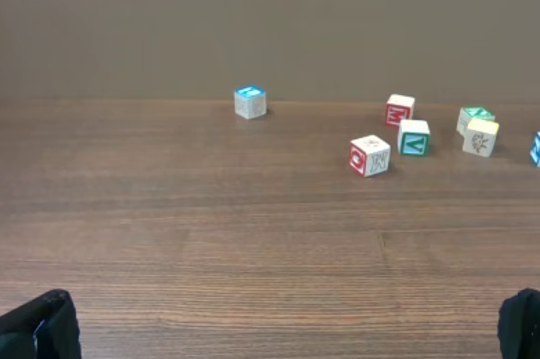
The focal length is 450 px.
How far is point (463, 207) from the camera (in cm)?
41.6
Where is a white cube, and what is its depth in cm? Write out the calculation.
Position in the image: (369, 148)
Opposite edges: (370, 136), (370, 176)
Span in pixels = 176 - 136 = 40 px
Actual span ≈ 4.1 cm
Distance from the camera = focal length × actual span / span in pixels = 450 × 4.1 / 40 = 46.1 cm
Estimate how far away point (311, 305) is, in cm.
31.3
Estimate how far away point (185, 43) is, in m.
0.590
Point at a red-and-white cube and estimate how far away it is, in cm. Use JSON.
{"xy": [399, 105], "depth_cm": 54.6}
